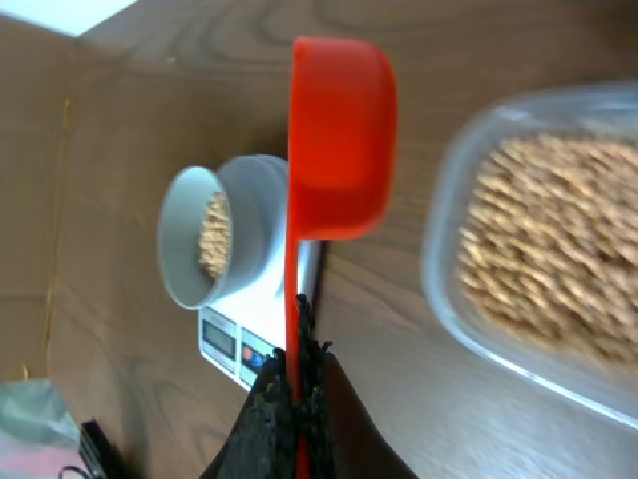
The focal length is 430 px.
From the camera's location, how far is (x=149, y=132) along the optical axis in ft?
2.060

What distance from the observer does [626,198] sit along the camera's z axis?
6.99 inches

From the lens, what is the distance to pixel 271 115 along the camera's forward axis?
0.422 metres

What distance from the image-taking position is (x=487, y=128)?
198 mm

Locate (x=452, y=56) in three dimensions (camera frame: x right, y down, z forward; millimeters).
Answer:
(88, -121, 290)

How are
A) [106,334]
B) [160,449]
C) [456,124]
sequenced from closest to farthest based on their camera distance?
1. [456,124]
2. [160,449]
3. [106,334]

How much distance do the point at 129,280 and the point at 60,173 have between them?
0.482m

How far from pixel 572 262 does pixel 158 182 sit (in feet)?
1.752

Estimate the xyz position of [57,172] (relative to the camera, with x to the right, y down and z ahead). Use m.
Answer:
(-0.607, -0.156, 0.956)

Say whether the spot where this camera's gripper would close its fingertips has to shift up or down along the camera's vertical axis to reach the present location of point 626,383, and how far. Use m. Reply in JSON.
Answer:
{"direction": "down", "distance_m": 0.021}

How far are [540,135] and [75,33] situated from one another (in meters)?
1.044

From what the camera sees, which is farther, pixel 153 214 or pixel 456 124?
pixel 153 214

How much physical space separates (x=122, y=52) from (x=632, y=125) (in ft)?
2.512

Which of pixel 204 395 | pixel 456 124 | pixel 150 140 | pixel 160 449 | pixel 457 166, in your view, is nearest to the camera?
pixel 457 166

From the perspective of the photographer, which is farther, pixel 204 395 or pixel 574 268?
pixel 204 395

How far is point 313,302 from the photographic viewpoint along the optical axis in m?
0.372

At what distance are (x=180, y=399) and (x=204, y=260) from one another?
9.25 inches

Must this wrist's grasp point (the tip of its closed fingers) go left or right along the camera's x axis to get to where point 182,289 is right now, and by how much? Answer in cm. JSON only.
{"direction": "left", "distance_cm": 11.7}

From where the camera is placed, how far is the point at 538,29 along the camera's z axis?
0.253 m

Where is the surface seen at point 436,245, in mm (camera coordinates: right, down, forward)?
(57, 3, 214)

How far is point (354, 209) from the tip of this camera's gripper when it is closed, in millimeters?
53

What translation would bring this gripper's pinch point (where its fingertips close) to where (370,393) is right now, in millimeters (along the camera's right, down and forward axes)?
(45, 81, 233)

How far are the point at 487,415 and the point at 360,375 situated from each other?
9.7 cm

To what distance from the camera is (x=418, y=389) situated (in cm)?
30.0

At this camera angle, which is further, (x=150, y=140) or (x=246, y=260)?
(x=150, y=140)

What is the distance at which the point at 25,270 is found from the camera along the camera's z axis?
954mm

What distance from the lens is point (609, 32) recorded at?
0.230 metres
